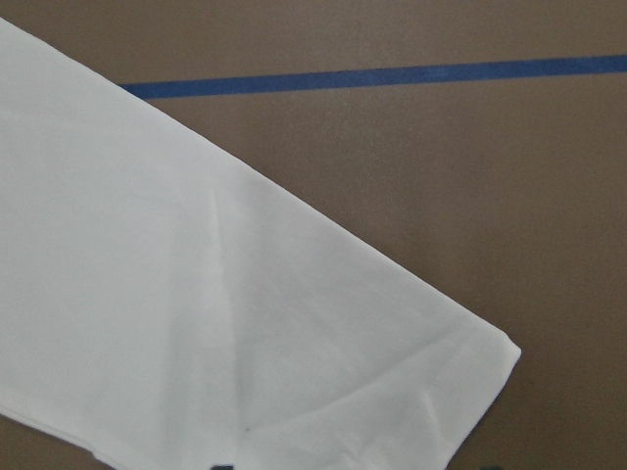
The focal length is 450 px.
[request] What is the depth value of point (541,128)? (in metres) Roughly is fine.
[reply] roughly 0.22m
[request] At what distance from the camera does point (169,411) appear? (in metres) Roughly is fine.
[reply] roughly 0.20m
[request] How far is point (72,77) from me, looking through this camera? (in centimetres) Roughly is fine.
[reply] roughly 25cm
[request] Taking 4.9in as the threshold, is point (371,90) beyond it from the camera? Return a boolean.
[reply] true
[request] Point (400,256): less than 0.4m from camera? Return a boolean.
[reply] true
